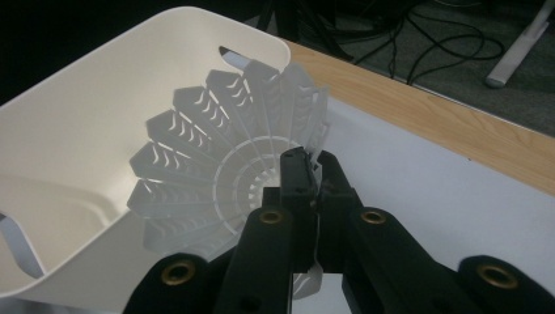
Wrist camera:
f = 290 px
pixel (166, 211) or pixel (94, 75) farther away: pixel (94, 75)
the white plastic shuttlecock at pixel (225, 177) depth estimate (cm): 16.2
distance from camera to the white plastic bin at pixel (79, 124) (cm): 29.5
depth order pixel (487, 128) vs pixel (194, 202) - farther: pixel (487, 128)
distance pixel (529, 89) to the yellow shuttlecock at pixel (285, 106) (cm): Not in the image
